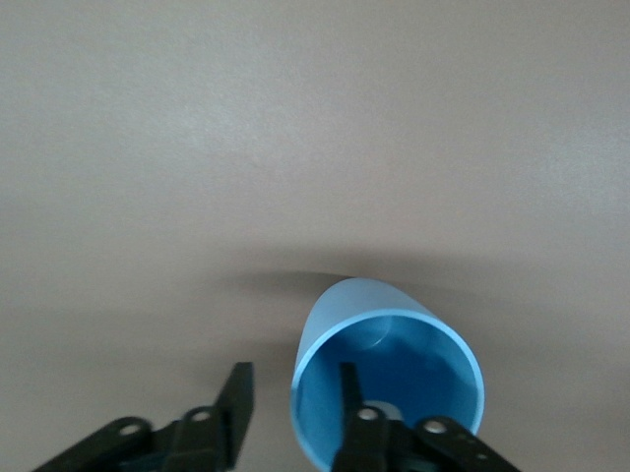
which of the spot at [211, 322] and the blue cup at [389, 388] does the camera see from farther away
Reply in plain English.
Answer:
My answer is the spot at [211, 322].
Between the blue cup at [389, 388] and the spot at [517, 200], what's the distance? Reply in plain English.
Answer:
Around 0.148 m.
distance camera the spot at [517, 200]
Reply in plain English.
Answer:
I'd estimate 0.250 m.
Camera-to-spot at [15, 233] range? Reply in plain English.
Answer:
The spot at [15, 233] sits about 0.239 m away.
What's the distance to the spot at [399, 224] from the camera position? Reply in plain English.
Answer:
Depth: 0.250 m.
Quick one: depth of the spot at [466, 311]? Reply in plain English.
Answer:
Estimated at 0.262 m.
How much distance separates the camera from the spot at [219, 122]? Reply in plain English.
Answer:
That's 0.233 m.
